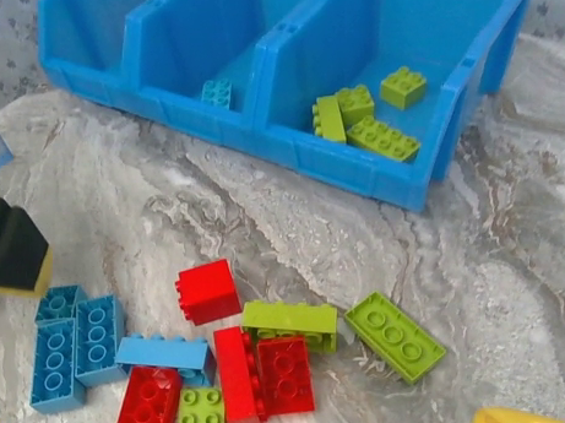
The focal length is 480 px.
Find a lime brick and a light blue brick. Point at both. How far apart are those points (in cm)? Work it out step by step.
Lime brick: at (382, 326), depth ≈ 33.3 cm
Light blue brick: at (193, 358), depth ≈ 31.9 cm
Offset in the image plane ≈ 13.3 cm
Depth offset = 33.3 − 31.9 = 1.4 cm
Total distance = √(offset in the image plane² + depth offset²) = √(13.3² + 1.4²) = 13.4 cm
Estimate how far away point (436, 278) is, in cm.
35.8
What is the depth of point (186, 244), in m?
0.42
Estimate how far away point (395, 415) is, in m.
0.30
